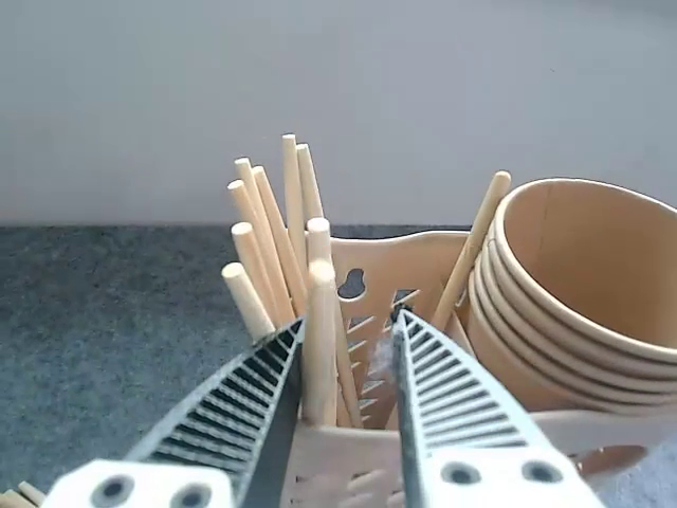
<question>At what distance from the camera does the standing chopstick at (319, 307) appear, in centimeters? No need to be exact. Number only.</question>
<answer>11</answer>
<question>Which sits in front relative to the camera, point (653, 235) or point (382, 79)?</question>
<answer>point (653, 235)</answer>
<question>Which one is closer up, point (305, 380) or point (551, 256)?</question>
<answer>point (305, 380)</answer>
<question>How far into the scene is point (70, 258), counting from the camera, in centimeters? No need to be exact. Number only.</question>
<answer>34</answer>
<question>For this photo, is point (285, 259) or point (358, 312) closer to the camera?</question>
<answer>point (285, 259)</answer>
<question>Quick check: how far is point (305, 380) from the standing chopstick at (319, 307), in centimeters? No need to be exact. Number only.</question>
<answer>2</answer>
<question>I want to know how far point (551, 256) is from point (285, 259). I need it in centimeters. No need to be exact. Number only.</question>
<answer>10</answer>
